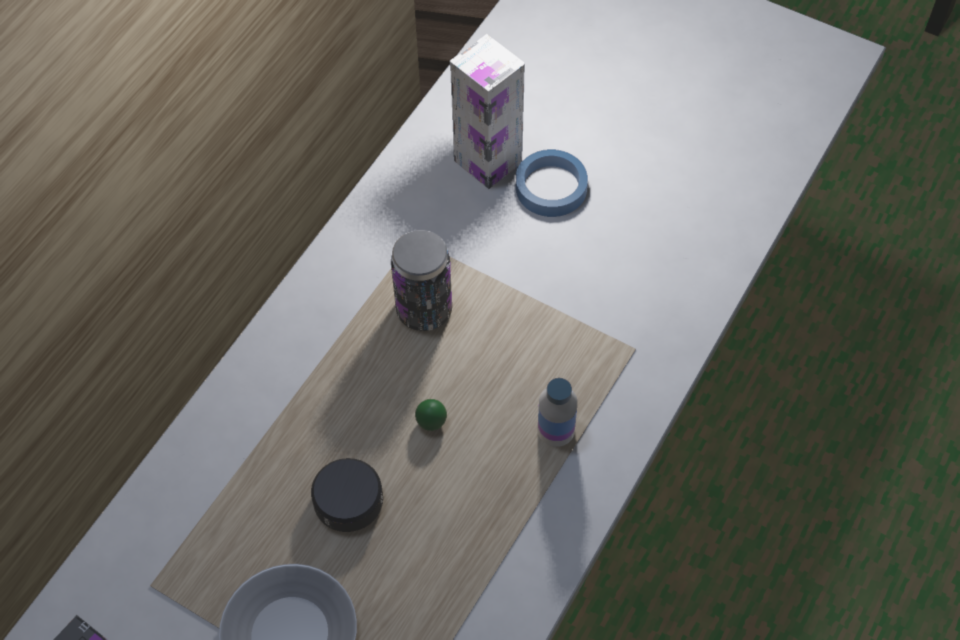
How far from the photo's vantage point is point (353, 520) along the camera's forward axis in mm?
1680

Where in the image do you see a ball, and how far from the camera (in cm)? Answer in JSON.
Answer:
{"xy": [431, 414], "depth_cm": 174.7}

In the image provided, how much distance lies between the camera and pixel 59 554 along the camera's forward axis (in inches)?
91.98

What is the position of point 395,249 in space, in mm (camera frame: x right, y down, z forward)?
(-105, -87, 1760)

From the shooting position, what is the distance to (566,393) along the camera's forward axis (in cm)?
168.3

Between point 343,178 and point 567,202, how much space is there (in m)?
0.86

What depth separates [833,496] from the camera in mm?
2669

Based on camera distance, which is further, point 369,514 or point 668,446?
point 668,446

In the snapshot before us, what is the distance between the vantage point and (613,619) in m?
2.55

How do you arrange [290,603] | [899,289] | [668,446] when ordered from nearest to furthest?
[290,603], [668,446], [899,289]

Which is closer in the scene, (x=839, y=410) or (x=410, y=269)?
(x=410, y=269)

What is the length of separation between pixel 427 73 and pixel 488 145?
1.19 m

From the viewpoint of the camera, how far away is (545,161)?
1.99m

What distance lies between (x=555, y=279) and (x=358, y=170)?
0.94 metres

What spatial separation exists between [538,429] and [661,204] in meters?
0.40

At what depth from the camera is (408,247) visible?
5.780 feet

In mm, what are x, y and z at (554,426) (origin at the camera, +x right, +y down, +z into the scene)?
(90, 129, 1719)

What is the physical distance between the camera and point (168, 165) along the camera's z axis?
6.919 feet

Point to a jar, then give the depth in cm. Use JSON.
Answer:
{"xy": [421, 280], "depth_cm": 175.1}
